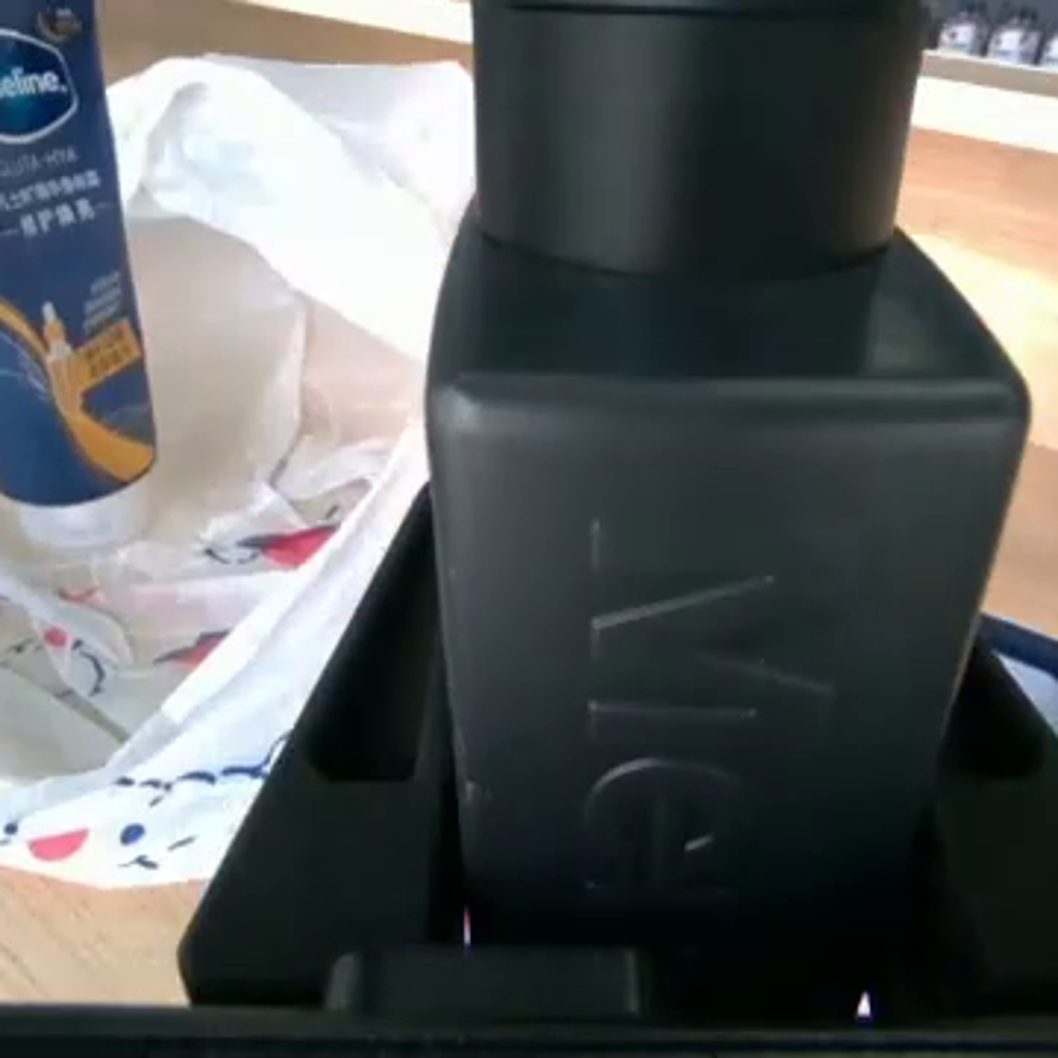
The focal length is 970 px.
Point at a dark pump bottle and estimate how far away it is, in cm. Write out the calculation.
Location: (730, 392)
Endpoints: (433, 471), (1015, 471)
Size in pixels = 1015 - 433 = 582 px
Real size ≈ 3.3 cm
Depth = focal length × real size / size in pixels = 970 × 3.3 / 582 = 5.5 cm
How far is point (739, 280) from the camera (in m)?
0.063
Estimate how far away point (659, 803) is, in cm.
6.8
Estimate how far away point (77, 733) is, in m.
0.279
